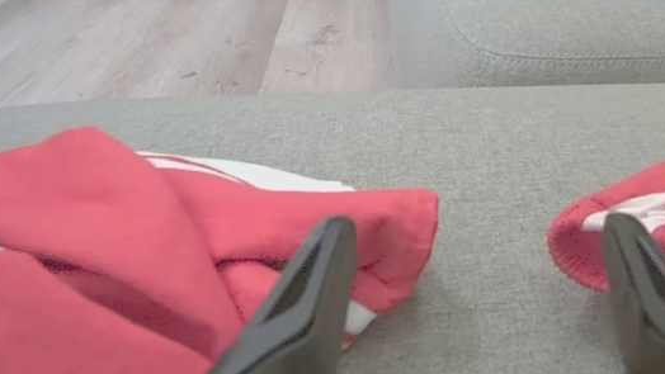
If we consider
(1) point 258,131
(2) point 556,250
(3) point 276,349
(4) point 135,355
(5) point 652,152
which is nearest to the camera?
(3) point 276,349

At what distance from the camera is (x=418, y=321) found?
0.193 m

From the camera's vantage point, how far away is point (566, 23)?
526 mm

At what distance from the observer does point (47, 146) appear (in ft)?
0.738

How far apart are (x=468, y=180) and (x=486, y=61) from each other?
0.301 metres

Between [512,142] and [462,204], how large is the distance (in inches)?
2.52

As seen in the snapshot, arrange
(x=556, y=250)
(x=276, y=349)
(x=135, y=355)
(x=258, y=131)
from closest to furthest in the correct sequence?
(x=276, y=349) → (x=135, y=355) → (x=556, y=250) → (x=258, y=131)

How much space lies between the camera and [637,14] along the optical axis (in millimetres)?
525

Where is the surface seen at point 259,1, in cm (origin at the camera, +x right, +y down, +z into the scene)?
(-18.5, -49.7, 174.9)

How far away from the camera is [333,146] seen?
0.992 feet

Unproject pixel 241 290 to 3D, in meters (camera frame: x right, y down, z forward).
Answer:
(-0.021, 0.026, 0.162)

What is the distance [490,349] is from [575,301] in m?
0.035

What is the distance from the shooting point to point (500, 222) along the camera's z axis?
22.9 cm

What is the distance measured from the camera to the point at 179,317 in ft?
0.503

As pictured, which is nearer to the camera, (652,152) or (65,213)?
(65,213)

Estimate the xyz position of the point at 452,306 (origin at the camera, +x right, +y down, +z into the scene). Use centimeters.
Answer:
(3.8, 3.8, 19.6)

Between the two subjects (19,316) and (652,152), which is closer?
(19,316)

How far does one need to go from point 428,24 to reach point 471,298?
499 mm

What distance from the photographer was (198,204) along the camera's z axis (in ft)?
0.613

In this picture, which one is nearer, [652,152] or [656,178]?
[656,178]

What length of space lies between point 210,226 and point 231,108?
202mm

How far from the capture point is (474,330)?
186 mm

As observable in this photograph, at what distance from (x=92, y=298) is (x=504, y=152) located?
185 mm
